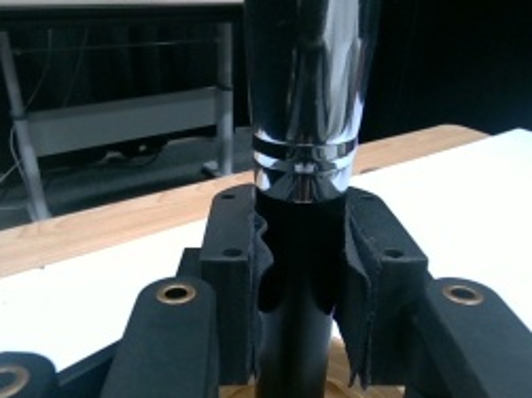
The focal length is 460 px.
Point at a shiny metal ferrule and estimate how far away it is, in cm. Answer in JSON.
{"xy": [310, 28], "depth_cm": 7.2}
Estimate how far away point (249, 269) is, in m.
0.079
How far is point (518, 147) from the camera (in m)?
0.557
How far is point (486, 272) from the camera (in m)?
0.319
